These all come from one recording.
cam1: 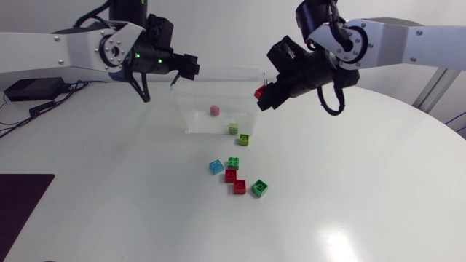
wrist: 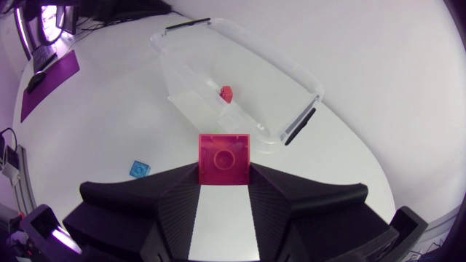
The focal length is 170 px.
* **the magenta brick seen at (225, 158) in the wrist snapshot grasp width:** 0.032 m
